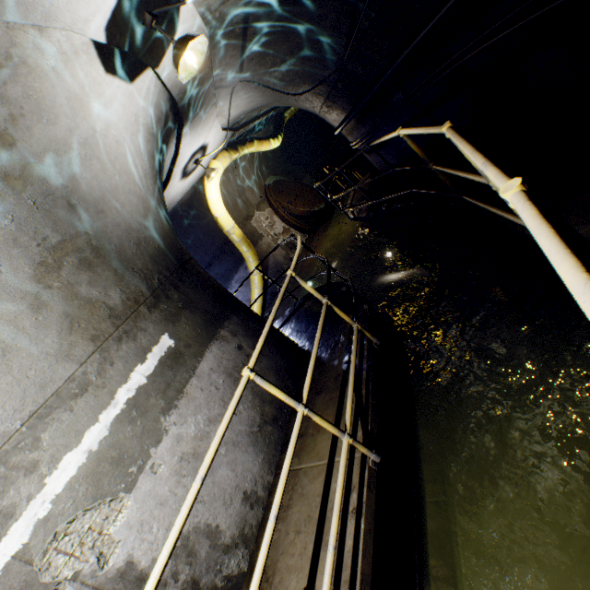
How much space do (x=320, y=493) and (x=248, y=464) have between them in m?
0.95

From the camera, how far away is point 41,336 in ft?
7.97

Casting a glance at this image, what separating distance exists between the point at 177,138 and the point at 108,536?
18.7ft

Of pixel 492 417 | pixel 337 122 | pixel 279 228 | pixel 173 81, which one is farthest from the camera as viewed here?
pixel 279 228

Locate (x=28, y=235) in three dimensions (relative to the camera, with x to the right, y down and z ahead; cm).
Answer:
(-219, -49, 242)

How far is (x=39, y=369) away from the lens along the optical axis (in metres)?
2.37

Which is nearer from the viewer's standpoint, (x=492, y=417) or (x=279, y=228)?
(x=492, y=417)

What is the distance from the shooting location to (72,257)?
275 cm

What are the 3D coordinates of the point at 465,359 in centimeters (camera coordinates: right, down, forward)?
(198, 75, 343)

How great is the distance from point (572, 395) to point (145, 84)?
5.33 metres

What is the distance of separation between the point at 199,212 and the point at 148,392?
727 cm

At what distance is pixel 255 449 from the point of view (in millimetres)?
3291

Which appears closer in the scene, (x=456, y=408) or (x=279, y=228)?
(x=456, y=408)

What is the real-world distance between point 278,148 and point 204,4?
11.4 meters

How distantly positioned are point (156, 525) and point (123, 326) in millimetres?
1786

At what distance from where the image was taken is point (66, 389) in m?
2.47

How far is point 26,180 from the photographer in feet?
7.80

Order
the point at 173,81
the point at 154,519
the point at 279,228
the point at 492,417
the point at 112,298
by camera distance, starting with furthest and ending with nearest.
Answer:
1. the point at 279,228
2. the point at 173,81
3. the point at 112,298
4. the point at 492,417
5. the point at 154,519

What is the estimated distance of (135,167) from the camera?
3574mm

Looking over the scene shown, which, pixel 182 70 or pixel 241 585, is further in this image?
pixel 182 70

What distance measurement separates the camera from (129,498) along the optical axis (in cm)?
243

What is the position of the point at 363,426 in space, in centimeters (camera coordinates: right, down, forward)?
(61, 117, 263)

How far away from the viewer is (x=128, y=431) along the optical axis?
2.64 metres
